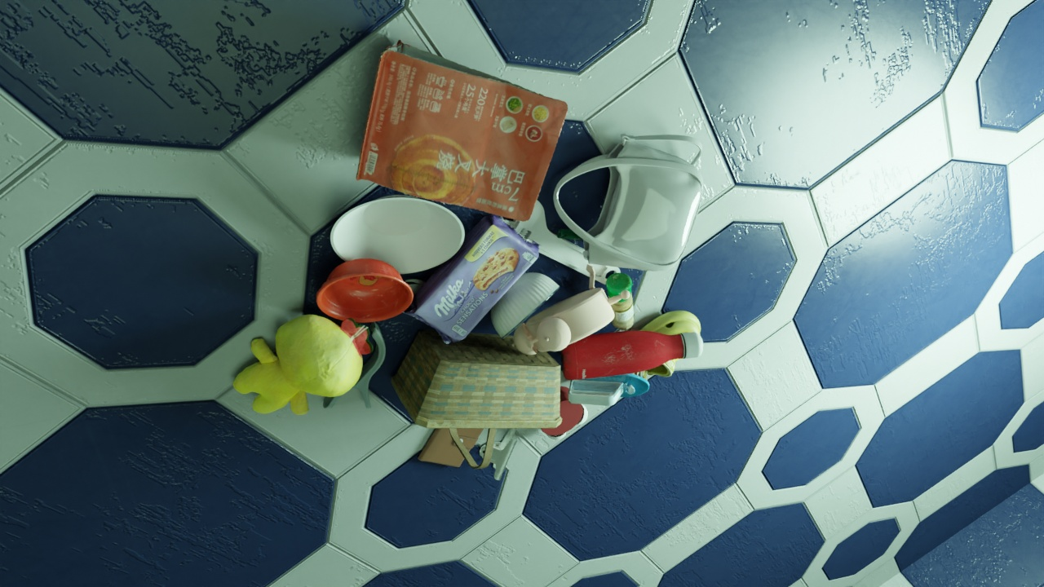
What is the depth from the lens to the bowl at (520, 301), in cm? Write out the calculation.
Edges: (494, 329), (547, 276)
True size parallel to the image plane: about 11.4 cm
Size in pixels = sqrt((547 - 494)^2 + (329 - 276)^2) = 75 px
Focal length: about 750 px
Distance = focal length * true size / size in pixels = 750 * 11.4 / 75 = 114.0 cm
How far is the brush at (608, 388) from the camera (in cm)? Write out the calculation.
Edges: (567, 395), (649, 385)
True size parallel to the image plane: about 14.3 cm
Size in pixels = sqrt((649 - 567)^2 + (395 - 385)^2) = 83 px
Distance = focal length * true size / size in pixels = 750 * 14.3 / 83 = 129.2 cm
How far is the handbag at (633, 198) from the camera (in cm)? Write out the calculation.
Edges: (552, 200), (700, 200)
True size parallel to the image plane: about 21.8 cm
Size in pixels = 700 - 552 = 148 px
Distance = focal length * true size / size in pixels = 750 * 21.8 / 148 = 110.5 cm
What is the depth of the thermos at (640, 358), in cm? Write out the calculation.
Edges: (562, 360), (702, 343)
True size parallel to the image plane: about 23.8 cm
Size in pixels = sqrt((702 - 562)^2 + (360 - 343)^2) = 141 px
Distance = focal length * true size / size in pixels = 750 * 23.8 / 141 = 126.6 cm
